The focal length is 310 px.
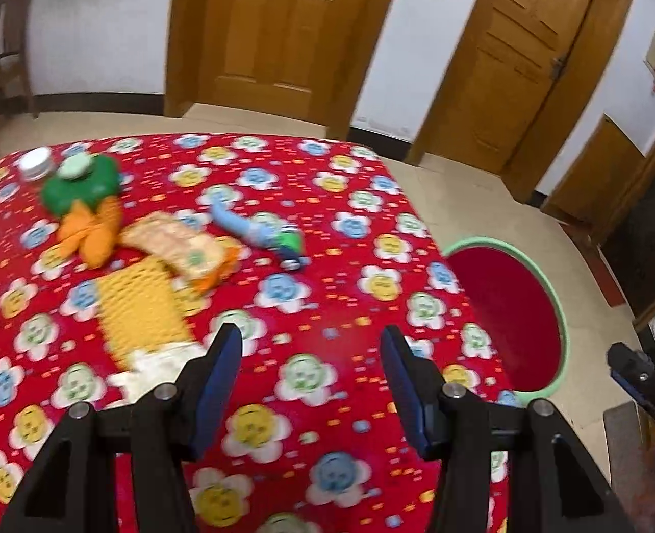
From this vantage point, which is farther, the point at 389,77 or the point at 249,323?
the point at 389,77

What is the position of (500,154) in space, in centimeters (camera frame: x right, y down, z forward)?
(120.2, -75.3, 183.2)

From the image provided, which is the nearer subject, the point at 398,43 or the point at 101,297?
the point at 101,297

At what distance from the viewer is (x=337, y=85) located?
56.52 inches

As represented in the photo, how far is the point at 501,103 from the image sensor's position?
1.54 metres

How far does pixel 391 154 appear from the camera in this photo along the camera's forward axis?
160.2cm

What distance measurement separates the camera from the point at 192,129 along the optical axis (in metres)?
1.35

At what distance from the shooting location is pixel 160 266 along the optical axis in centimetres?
21.1

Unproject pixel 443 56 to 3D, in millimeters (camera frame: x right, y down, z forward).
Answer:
(557, -971, 1162)

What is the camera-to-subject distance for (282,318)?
0.23 m

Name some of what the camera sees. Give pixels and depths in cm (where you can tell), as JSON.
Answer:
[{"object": "red flower tablecloth", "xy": [319, 239], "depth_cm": 29.0}, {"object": "blue toy", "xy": [262, 234], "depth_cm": 25.4}, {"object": "green-and-orange plush", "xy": [88, 199], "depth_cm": 22.4}, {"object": "white crumpled paper", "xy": [150, 367], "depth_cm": 14.4}, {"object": "crumpled orange snack wrapper", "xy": [181, 249], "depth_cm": 21.7}, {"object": "white lid", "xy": [35, 163]}]

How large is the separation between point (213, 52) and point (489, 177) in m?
1.89

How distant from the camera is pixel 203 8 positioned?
108.1 cm

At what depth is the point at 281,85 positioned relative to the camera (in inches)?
57.84

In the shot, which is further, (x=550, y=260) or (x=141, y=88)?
(x=550, y=260)

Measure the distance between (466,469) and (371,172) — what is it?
1.253ft

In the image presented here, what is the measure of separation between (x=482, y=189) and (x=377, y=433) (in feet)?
6.24

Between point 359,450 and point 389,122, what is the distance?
61.60 inches
